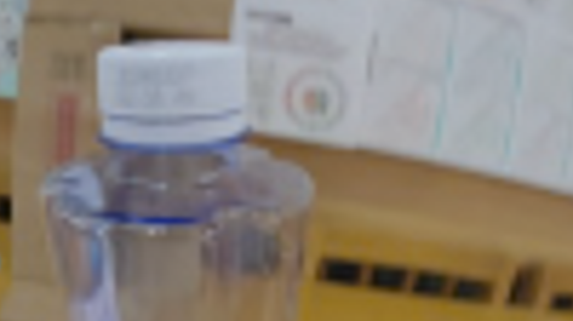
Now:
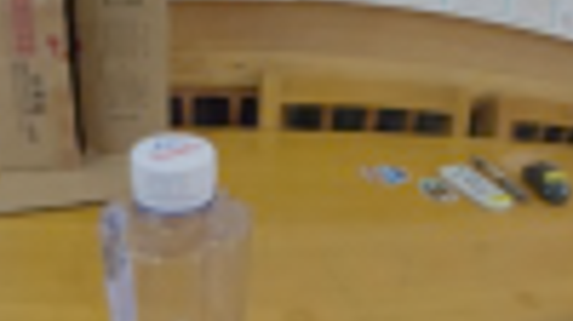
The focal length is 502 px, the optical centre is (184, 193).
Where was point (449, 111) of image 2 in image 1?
[491, 278]
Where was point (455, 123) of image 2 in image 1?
[495, 291]
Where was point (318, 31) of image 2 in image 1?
[370, 183]
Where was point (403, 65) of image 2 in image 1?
[453, 227]
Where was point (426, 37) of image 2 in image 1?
[480, 199]
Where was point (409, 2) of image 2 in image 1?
[468, 162]
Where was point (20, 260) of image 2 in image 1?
out of view
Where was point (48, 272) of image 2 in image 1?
out of view
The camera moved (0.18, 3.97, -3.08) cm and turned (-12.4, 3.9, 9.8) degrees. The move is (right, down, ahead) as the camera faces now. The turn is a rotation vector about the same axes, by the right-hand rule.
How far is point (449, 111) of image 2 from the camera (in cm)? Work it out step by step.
In image 1: (491, 278)
Lens distortion: too large to triangulate
Estimated depth ~ 73.5 cm
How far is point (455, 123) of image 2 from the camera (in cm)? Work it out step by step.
In image 1: (495, 291)
Lens distortion: too large to triangulate
Estimated depth ~ 73.6 cm
